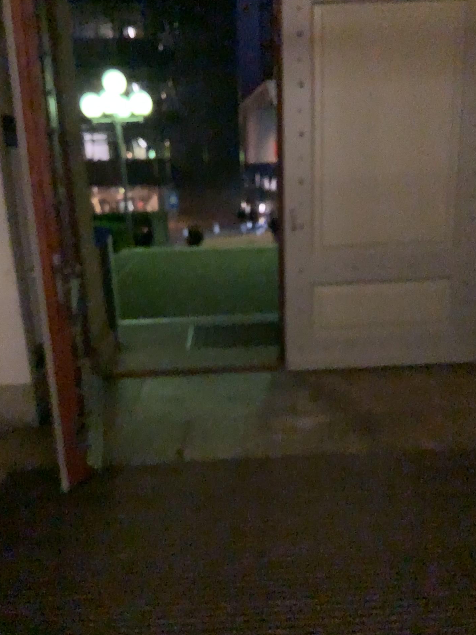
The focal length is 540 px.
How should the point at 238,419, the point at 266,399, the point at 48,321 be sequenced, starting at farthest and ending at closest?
the point at 266,399 > the point at 238,419 > the point at 48,321

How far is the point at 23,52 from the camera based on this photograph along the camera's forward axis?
86.3 inches

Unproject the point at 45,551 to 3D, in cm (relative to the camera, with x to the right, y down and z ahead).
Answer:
(-79, 96, 224)

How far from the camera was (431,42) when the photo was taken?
11.5 feet

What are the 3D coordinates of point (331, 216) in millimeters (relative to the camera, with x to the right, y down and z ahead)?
(650, -706, 3775)

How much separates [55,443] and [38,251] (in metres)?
0.90

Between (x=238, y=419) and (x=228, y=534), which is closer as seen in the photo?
(x=228, y=534)

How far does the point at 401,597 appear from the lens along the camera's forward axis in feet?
6.44

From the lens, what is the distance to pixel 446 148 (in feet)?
12.0

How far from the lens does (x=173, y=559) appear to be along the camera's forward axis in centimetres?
218

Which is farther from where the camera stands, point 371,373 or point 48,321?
point 371,373

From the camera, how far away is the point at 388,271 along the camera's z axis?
3885 mm

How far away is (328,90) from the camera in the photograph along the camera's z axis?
140 inches

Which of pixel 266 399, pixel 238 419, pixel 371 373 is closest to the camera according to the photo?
pixel 238 419

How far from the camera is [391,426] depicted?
3165 millimetres

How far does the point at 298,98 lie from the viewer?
357 cm

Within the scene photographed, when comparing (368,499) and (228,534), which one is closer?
(228,534)

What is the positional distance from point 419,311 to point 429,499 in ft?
5.83

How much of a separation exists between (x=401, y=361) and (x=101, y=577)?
2.70 metres

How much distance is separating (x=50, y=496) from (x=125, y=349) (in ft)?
6.93

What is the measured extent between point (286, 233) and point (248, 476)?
179 centimetres

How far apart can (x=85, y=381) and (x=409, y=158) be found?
2699 millimetres

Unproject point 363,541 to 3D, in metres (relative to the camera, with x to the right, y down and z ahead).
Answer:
(0.52, 0.92, 2.24)
